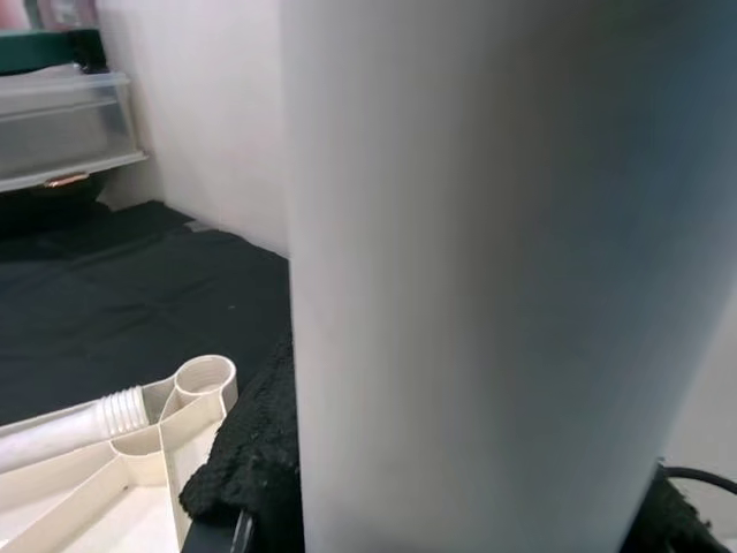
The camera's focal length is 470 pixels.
the leg @ 484,265 camera range - 48 mm
farther from viewpoint the spot at pixel 669,500 vs the spot at pixel 408,142 - the spot at pixel 669,500
Euclidean distance the leg @ 484,265 to the spot at pixel 408,142 - 14 mm
